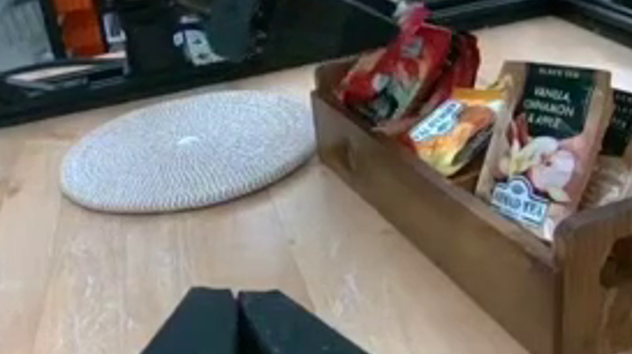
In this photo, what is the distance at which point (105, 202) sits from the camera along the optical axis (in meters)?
0.49

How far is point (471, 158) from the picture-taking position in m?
0.39

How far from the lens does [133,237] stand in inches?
17.98

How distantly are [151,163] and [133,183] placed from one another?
0.111 ft

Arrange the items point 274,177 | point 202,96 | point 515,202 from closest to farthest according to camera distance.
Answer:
1. point 515,202
2. point 274,177
3. point 202,96

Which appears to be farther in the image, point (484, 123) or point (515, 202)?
point (484, 123)

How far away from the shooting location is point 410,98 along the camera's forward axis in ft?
1.44

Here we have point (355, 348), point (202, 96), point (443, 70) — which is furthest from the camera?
point (202, 96)

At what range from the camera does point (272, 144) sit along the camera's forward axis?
1.792 ft

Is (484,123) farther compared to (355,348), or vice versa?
(484,123)

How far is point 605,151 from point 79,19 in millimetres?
2291

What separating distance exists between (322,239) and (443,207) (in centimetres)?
8.3

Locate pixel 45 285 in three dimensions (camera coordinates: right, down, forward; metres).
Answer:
(-0.155, 0.063, 0.414)

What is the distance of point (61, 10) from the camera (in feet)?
7.79

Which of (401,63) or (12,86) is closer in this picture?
(401,63)

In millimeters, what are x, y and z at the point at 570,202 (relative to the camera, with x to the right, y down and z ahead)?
(96, 10, 320)

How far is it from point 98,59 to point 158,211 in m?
0.32

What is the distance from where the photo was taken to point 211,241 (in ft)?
1.45

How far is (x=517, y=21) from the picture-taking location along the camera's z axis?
75.4cm

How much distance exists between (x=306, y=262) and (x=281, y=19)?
0.14m

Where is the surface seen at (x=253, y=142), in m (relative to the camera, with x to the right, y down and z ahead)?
(-0.047, -0.025, 0.555)

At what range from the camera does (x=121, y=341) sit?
1.190ft

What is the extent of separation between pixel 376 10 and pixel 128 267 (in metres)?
0.22
